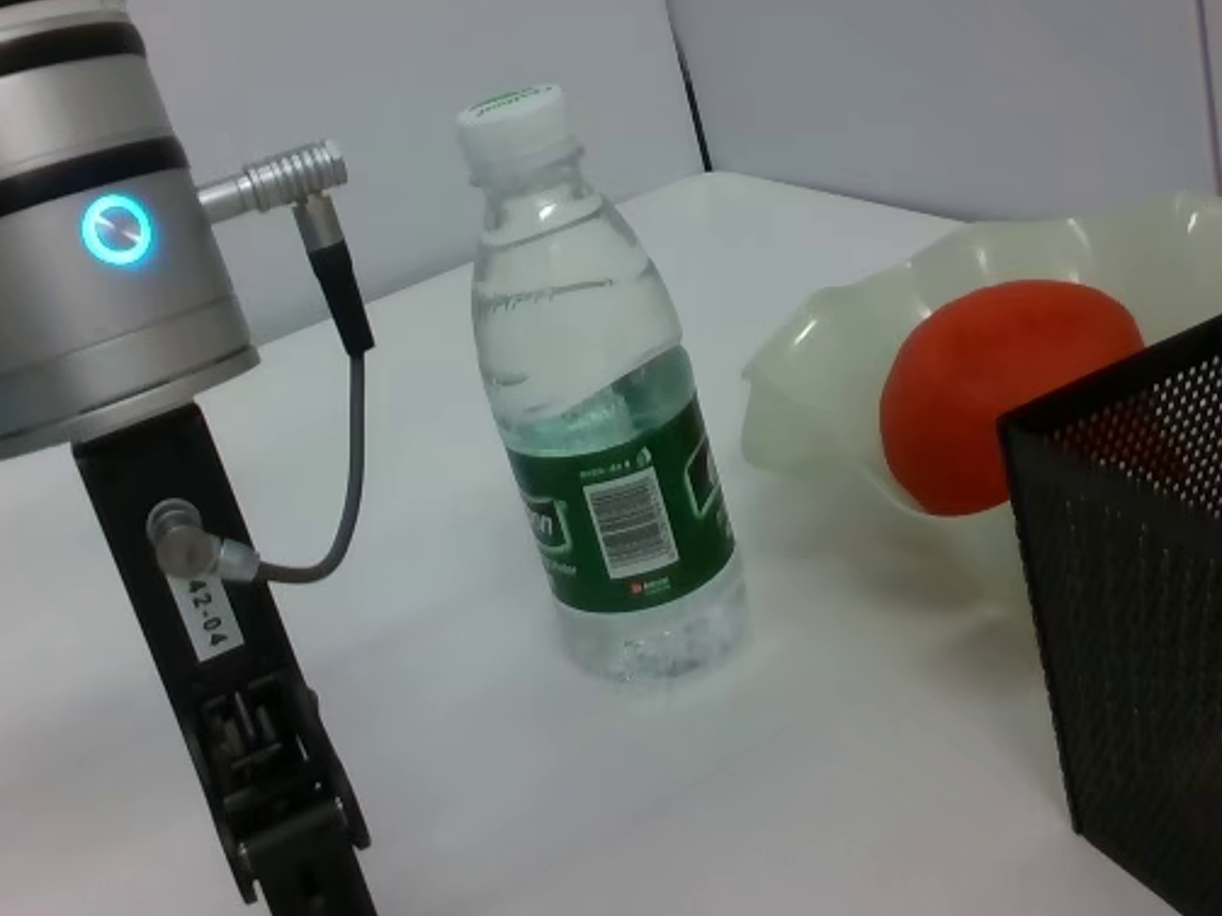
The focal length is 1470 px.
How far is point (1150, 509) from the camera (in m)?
0.268
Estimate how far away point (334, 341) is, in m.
0.846
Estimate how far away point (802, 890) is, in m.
0.350
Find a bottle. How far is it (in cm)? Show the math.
Location: (598, 438)
Edge pixels: (509, 93), (671, 676)
Span in the image = √((671 - 509)² + (676 - 93)²) = 605 px
Actual span ≈ 17.8 cm
Distance from the camera = focal length · actual span / span in the image = 1470 · 17.8 / 605 = 43.2 cm
